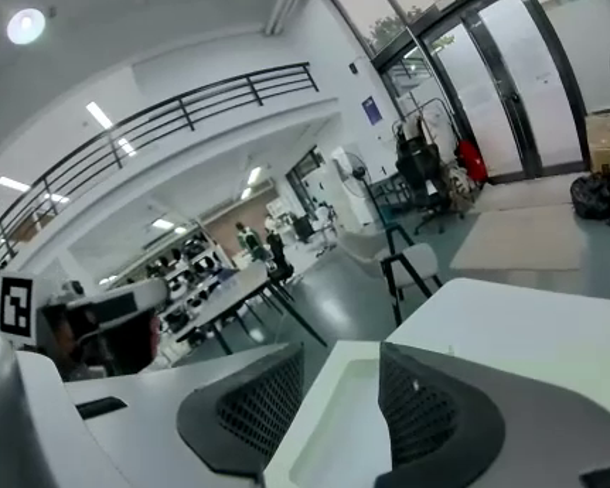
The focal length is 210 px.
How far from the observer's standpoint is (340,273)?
2.880 metres

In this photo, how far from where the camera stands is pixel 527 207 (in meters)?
1.505

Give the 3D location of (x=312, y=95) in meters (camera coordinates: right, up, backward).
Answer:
(0.056, 2.768, -3.527)

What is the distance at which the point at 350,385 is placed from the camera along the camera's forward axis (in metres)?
0.358

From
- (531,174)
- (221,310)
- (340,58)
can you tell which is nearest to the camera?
(221,310)

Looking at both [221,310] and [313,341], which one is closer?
[221,310]

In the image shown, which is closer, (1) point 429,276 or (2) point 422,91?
(1) point 429,276

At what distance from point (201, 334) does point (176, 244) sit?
147.8cm

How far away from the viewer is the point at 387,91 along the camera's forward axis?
2995mm

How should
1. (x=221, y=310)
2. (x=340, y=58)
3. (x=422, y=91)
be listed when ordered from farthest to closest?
(x=340, y=58)
(x=422, y=91)
(x=221, y=310)

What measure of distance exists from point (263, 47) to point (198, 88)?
169.5 cm

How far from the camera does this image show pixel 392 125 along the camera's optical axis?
3.042 meters

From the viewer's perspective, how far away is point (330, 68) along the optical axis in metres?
3.364

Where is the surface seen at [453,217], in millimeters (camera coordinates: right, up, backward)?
(1877, 346, -2309)

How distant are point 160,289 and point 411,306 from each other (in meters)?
1.665

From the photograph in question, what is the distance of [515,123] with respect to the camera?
5.497 ft

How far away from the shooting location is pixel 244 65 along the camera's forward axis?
3.340m

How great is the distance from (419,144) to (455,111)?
4.185 ft

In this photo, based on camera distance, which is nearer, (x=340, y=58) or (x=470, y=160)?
(x=470, y=160)

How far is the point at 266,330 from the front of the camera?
8.093ft

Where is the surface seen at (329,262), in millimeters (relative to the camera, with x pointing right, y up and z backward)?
(396, -308, -3525)

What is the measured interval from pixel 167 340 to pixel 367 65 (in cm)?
557.1

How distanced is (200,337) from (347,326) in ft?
8.393
